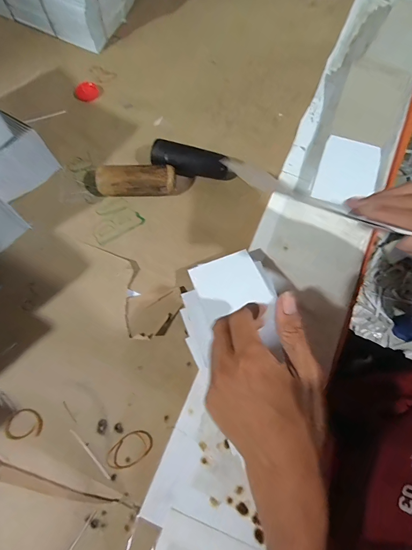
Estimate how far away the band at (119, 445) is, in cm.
33.2
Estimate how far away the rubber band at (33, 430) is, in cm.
33.7
